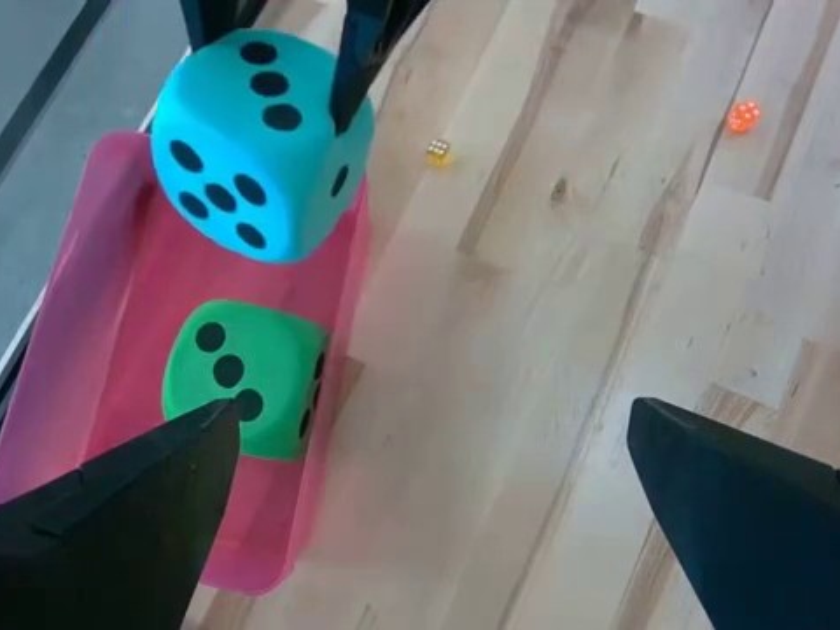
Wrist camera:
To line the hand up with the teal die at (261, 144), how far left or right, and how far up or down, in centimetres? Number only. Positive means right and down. [-6.1, -4.4]
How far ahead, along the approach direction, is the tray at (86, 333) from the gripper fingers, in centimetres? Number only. 26.4
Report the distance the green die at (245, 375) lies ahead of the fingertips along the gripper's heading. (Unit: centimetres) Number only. 17.6
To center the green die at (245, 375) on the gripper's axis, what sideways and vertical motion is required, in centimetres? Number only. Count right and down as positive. [-8.5, 7.4]
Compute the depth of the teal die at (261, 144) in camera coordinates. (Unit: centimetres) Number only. 22.9
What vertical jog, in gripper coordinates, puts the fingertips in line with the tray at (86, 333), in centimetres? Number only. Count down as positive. 8.5
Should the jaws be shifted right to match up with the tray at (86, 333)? no
